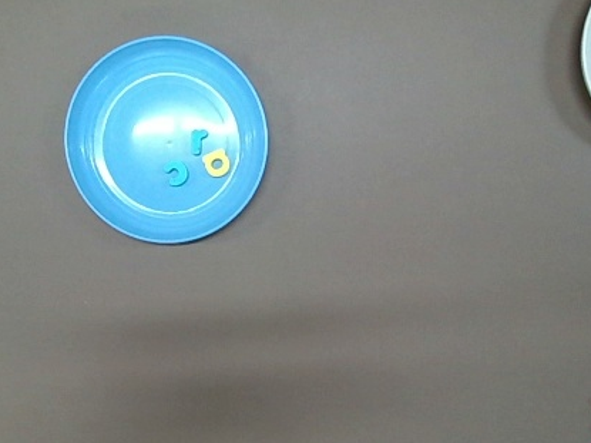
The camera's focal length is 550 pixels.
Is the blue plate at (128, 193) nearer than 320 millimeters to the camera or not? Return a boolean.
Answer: False
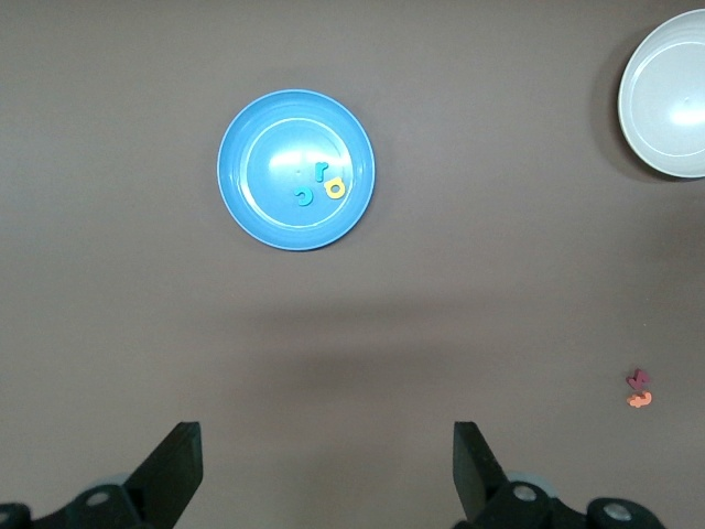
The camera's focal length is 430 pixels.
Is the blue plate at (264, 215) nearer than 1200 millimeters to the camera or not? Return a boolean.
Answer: True
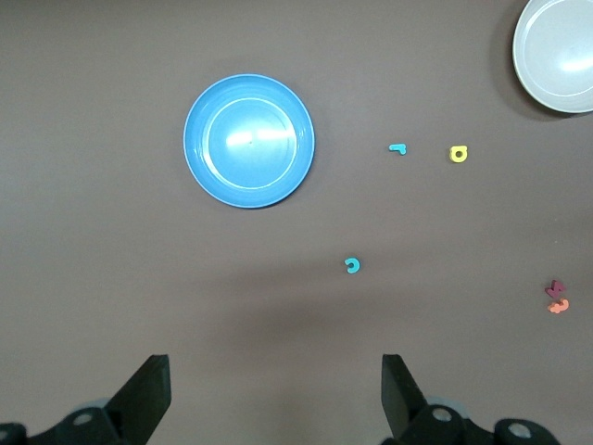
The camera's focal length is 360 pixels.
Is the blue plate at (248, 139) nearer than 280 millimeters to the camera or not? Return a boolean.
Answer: False
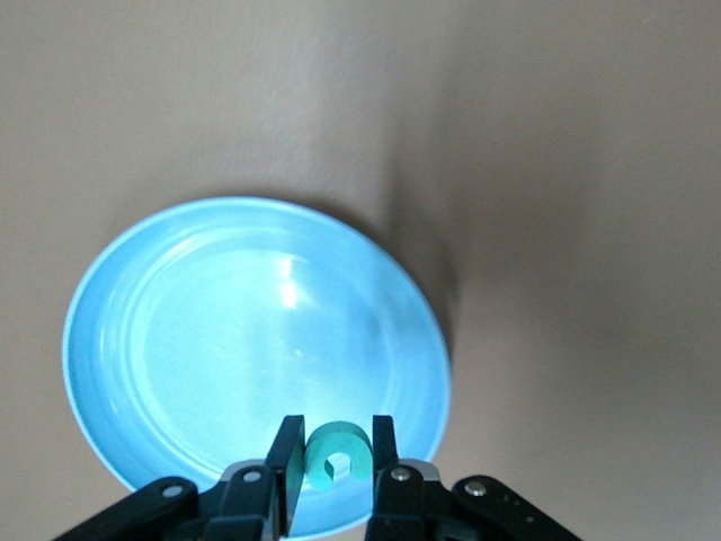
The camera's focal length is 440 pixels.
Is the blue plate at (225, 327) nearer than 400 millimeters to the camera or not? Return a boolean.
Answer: True
